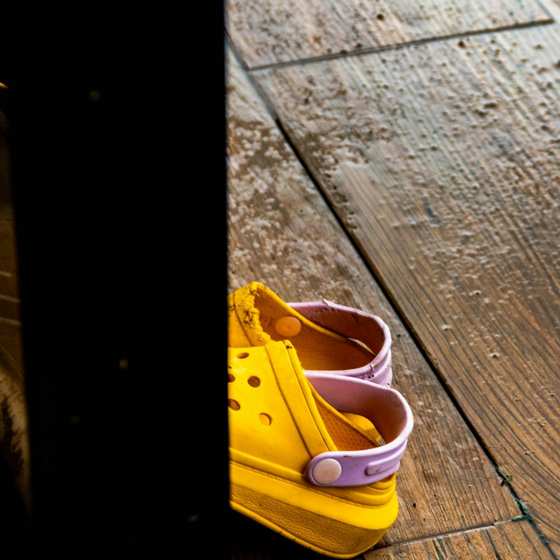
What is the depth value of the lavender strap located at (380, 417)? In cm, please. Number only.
80.6
